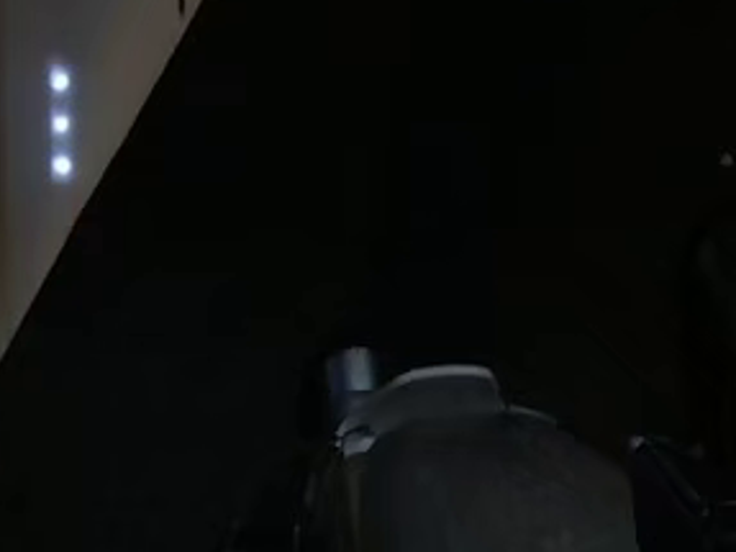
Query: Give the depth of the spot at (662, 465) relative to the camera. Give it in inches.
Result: Close to 4.0 in.
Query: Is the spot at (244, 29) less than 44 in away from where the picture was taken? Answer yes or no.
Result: Yes
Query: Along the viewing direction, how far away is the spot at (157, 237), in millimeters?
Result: Roughly 614 mm.
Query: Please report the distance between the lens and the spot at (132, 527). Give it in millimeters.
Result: The spot at (132, 527) sits about 614 mm away.
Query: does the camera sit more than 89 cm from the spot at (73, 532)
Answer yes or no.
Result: No
